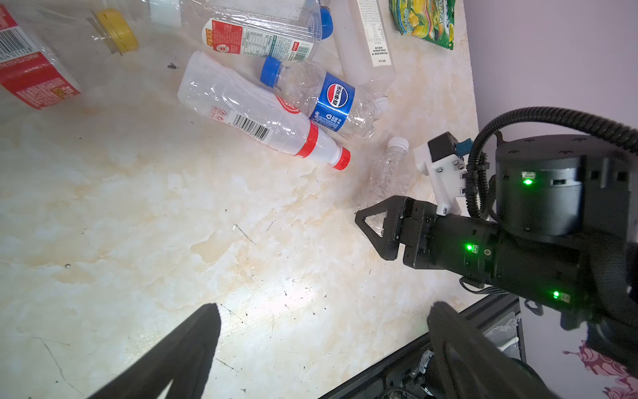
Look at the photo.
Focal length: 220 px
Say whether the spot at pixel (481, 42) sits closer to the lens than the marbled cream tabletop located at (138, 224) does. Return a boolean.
false

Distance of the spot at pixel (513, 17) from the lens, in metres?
The spot at pixel (513, 17) sits about 0.474 metres away.

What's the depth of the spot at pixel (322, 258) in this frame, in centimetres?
The spot at pixel (322, 258) sits about 31.5 centimetres away.

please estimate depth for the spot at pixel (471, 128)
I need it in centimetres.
48.4 centimetres.

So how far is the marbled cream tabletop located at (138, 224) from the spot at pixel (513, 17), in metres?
roughly 0.748 metres

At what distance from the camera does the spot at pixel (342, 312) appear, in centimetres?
Approximately 32.6 centimetres.

